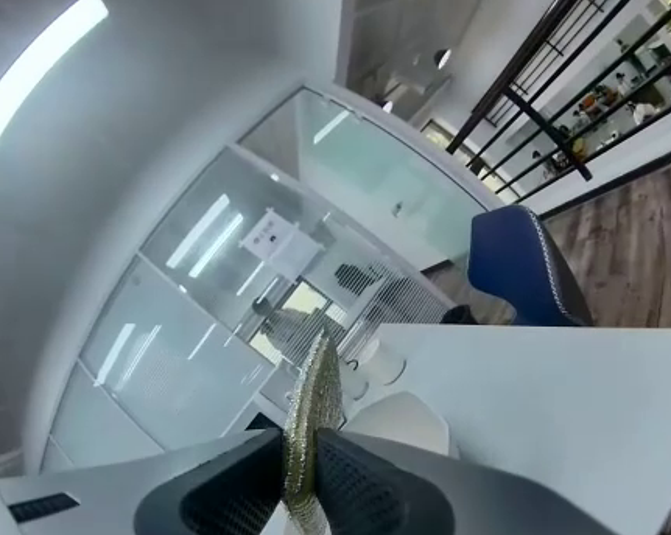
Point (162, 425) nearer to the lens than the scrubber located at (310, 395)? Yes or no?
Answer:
No
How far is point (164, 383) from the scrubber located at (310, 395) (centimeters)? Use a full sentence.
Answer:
Point (164, 383) and the scrubber located at (310, 395) are 187.7 centimeters apart.
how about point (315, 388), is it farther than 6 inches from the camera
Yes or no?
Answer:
No
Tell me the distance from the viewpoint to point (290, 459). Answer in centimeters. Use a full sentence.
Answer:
In camera coordinates, point (290, 459) has a depth of 8.0 centimeters.
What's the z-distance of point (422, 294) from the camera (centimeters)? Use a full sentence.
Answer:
Point (422, 294) appears at a camera distance of 171.5 centimeters.
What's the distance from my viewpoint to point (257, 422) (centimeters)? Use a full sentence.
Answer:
The depth of point (257, 422) is 53.6 centimeters.
